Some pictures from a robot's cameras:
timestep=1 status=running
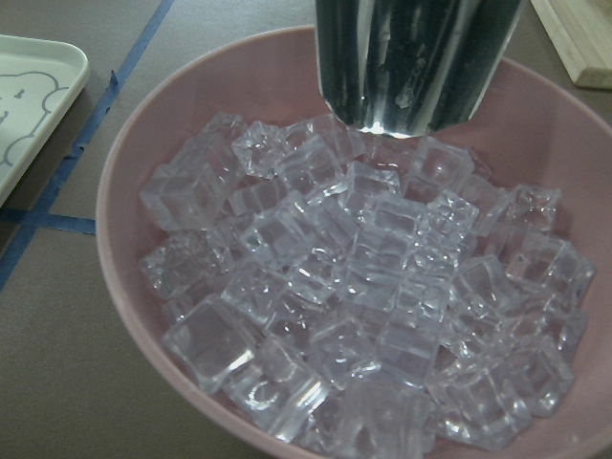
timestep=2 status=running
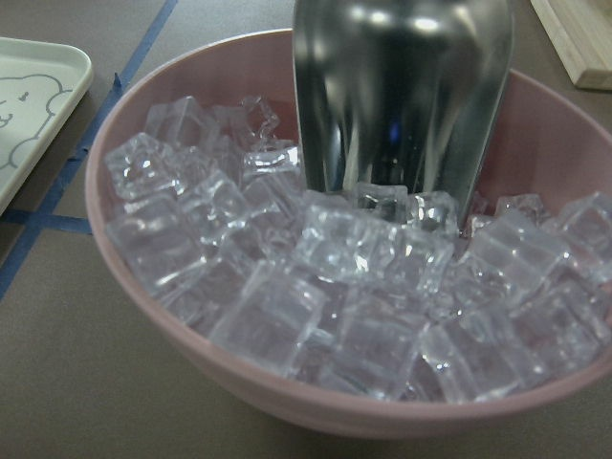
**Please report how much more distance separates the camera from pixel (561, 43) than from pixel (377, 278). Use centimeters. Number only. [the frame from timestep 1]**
20.6

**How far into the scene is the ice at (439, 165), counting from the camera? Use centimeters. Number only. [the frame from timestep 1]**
22.2

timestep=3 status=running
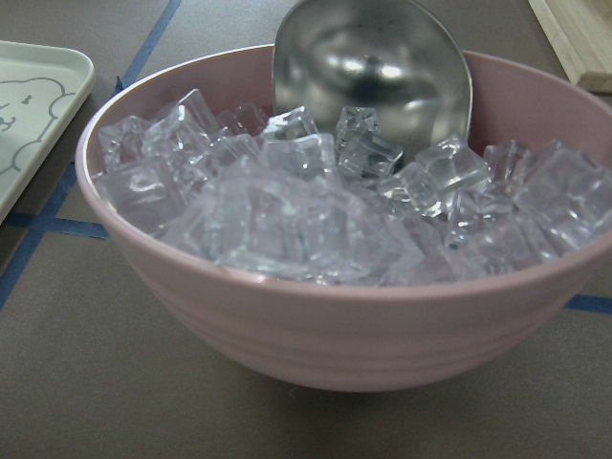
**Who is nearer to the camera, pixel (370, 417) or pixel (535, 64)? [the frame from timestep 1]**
pixel (370, 417)

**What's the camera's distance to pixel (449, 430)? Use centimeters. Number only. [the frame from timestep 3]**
20.2

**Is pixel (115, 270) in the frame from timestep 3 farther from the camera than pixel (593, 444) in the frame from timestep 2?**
Yes

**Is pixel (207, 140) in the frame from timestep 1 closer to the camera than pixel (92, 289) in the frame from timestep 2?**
Yes

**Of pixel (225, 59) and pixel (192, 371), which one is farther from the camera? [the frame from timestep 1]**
pixel (225, 59)

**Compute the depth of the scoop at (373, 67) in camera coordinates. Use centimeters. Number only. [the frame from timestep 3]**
21.3

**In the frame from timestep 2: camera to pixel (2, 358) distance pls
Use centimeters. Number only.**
20.6

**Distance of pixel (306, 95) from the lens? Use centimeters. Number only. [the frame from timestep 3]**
21.5

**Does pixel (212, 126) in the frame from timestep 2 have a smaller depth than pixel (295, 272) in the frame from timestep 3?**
No

